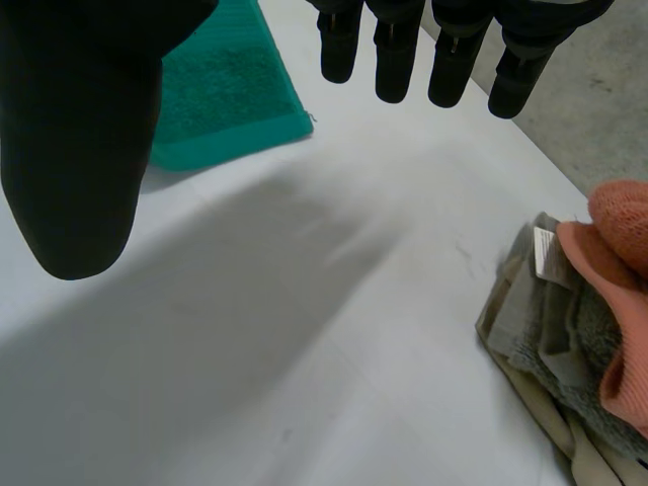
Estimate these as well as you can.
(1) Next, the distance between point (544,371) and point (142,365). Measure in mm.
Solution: Approx. 217 mm
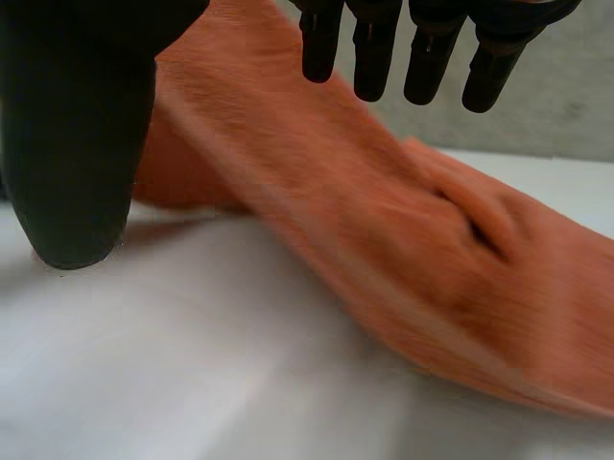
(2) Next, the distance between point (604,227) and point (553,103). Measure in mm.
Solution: Approx. 295 mm
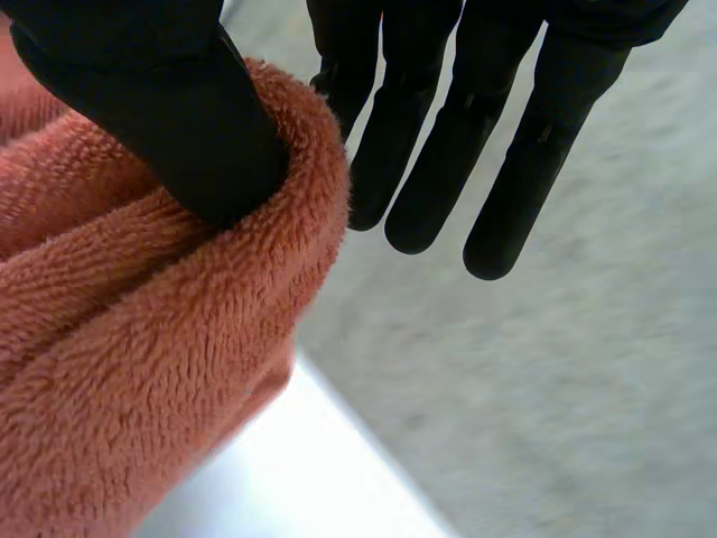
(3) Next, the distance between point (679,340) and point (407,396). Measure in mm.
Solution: Approx. 351 mm
